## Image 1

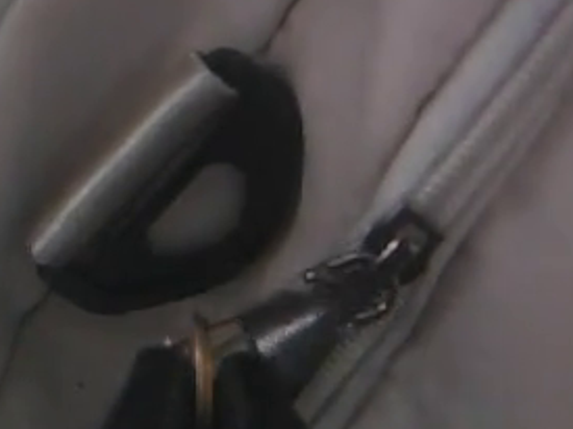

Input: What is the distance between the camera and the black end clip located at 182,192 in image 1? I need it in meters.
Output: 0.156
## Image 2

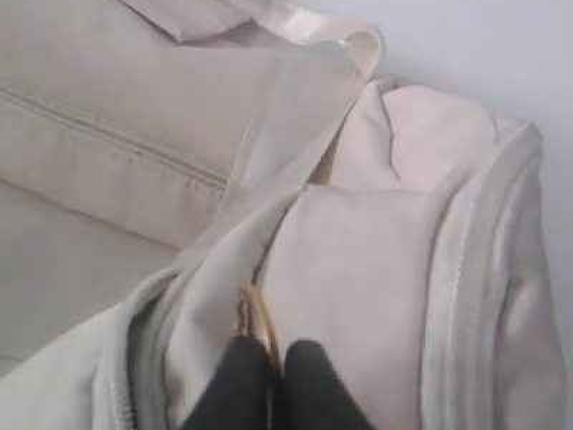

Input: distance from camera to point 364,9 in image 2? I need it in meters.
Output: 0.390
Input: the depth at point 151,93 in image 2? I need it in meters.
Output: 0.307
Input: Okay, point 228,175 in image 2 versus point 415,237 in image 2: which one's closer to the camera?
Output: point 415,237 in image 2
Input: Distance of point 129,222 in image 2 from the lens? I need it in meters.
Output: 0.297
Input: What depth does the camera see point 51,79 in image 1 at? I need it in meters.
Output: 0.141
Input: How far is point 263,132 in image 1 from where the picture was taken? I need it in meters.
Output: 0.156
